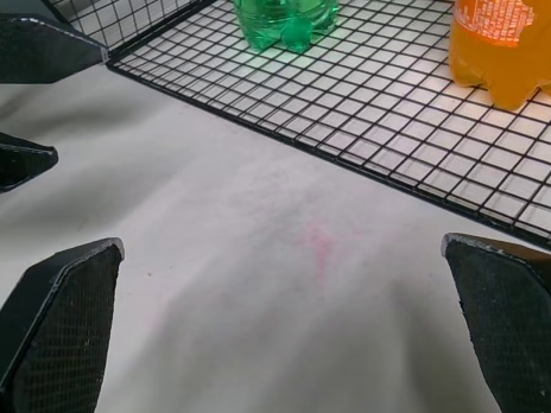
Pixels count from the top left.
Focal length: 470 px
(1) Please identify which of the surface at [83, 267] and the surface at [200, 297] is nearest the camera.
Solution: the surface at [83, 267]
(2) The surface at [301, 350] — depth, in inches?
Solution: 5.7 inches
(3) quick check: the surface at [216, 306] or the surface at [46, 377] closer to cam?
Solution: the surface at [46, 377]
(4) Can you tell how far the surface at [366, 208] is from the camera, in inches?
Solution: 7.3 inches
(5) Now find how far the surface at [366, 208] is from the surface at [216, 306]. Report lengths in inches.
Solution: 2.7 inches
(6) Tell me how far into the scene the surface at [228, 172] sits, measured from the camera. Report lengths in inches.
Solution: 8.4 inches
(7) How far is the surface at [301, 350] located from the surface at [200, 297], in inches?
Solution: 1.7 inches
